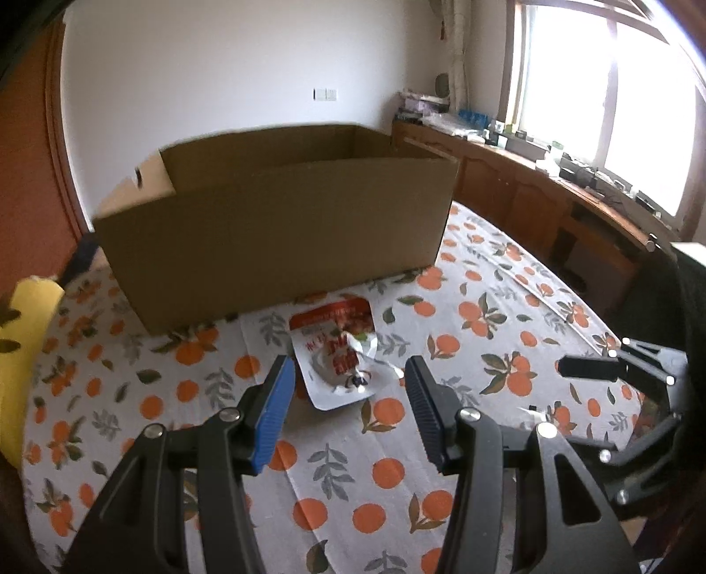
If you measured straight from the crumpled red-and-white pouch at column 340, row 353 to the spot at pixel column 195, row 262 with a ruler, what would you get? approx. 124 mm
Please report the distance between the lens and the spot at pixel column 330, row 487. approx. 129 mm
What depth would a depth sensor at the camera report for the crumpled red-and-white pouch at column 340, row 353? approx. 187 mm
